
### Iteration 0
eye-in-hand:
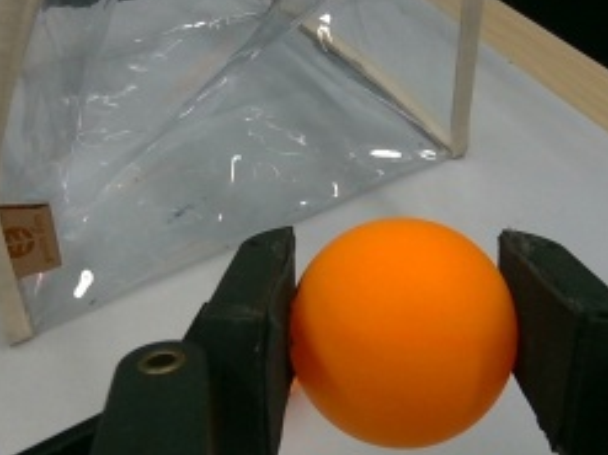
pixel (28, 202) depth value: 8 inches
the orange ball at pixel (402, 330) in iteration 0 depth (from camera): 3 inches

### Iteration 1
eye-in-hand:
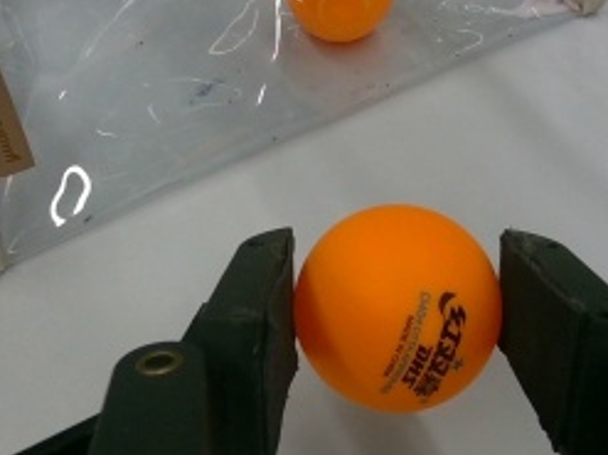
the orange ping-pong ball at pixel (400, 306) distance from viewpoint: 3 inches
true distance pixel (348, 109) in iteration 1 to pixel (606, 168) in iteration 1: 4 inches
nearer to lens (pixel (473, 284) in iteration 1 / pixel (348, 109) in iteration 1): Pixel (473, 284) in iteration 1

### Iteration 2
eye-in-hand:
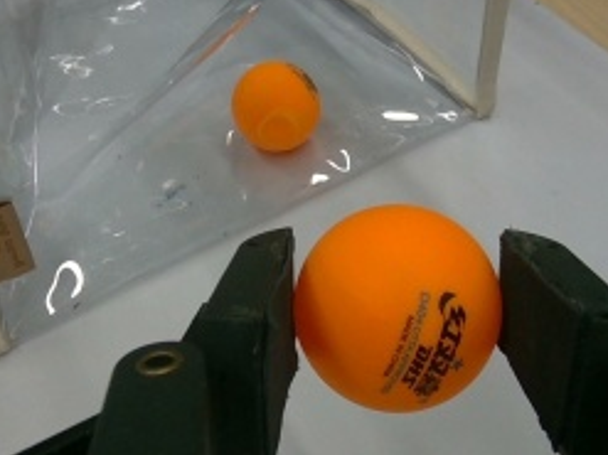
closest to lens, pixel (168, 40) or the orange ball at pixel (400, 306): The orange ball at pixel (400, 306)
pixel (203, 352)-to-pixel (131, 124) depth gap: 8 inches
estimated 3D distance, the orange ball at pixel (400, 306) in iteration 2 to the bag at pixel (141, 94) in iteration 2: 10 inches
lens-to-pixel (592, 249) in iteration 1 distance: 6 inches
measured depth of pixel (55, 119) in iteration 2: 11 inches
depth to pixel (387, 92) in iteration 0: 14 inches
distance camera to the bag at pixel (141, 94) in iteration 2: 11 inches
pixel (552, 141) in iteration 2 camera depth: 10 inches
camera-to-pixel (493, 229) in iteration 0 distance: 11 inches
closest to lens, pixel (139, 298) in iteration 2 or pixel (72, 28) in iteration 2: Pixel (139, 298) in iteration 2
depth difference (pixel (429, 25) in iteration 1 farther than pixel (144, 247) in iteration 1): 2 inches
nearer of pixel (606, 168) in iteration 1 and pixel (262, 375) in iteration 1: Pixel (262, 375) in iteration 1
